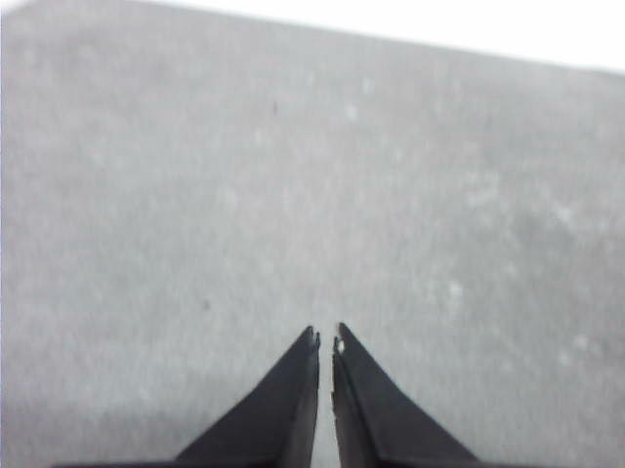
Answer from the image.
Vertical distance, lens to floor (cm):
20.1
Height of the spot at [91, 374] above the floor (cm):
0.0
